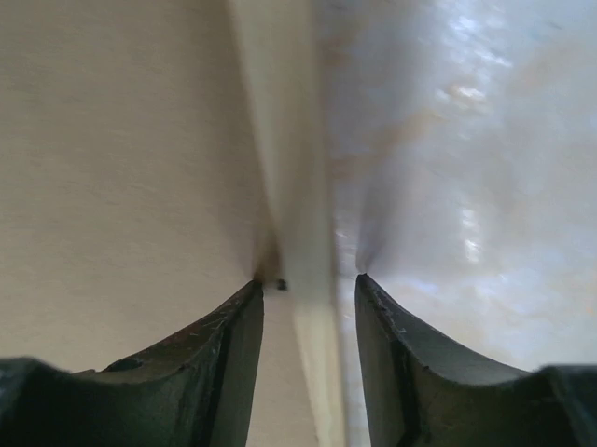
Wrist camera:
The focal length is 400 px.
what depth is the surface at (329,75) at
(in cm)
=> 10.0cm
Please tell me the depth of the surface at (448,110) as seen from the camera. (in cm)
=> 10.2cm
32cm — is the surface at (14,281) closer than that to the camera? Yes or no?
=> Yes
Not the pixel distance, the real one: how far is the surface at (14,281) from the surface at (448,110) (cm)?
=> 17.4cm
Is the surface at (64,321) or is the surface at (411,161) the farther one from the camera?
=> The surface at (64,321)
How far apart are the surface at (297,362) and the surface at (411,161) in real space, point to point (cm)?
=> 12.5cm
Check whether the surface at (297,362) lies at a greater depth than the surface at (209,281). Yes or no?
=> Yes
